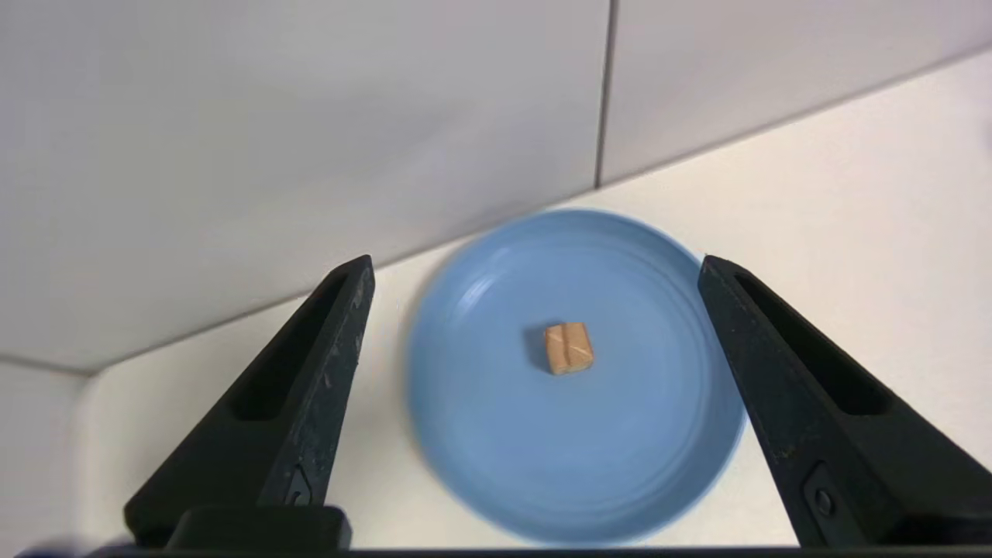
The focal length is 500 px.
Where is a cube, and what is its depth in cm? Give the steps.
Pixel: (568, 349)
Edge pixels: (564, 323), (573, 372)
Apparent size = sqrt((573 - 564)^2 + (372 - 323)^2) = 50 px
Physical size ≈ 3.1 cm
Distance from the camera = focal length * physical size / apparent size = 500 * 3.1 / 50 = 31.0 cm
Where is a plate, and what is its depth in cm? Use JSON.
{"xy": [496, 456], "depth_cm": 30.8}
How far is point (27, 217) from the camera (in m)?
0.230
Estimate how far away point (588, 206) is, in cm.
36.4
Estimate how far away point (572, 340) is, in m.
0.313
